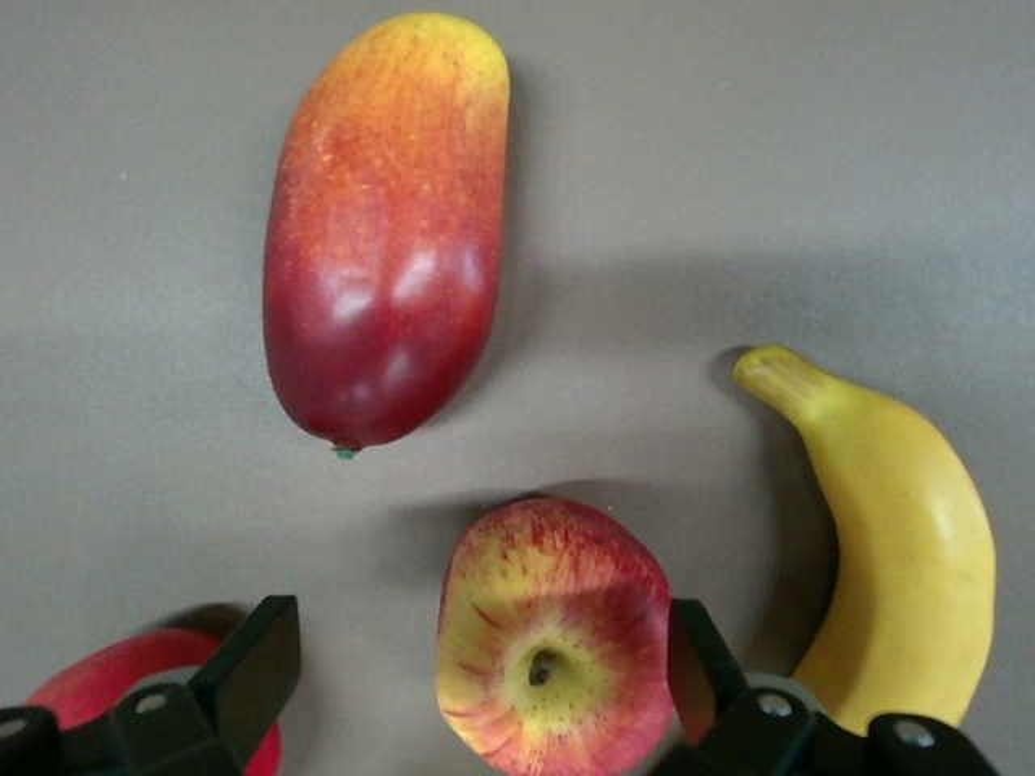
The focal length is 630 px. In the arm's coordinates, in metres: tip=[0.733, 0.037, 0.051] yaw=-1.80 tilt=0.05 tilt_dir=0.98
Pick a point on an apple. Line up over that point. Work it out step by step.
Apple: pixel (555, 632)
Spot straight below the gripper: (483, 631)
Offset right in the picture ≈ 0.019 m
Offset up in the picture ≈ 0.003 m
Picture right, in the arm's axes = (cos(yaw), sin(yaw)) = (cos(-1.80), sin(-1.80)) = (-0.227, -0.974)
Picture up, in the arm's axes = (-sin(yaw), cos(yaw)) = (0.974, -0.227)
Move = offset right × picture right + offset up × picture up = 0.019 × (-0.227, -0.974) + 0.003 × (0.974, -0.227) = (-0.001, -0.019) m
Goal = tip + move = (0.733, 0.037) + (-0.001, -0.019) = (0.732, 0.018) m
Distance to move = √((-0.001)² + (-0.019)²) = 0.019 m
Lined up already (within 0.02 m)? 0.019 < 0.02, so yes
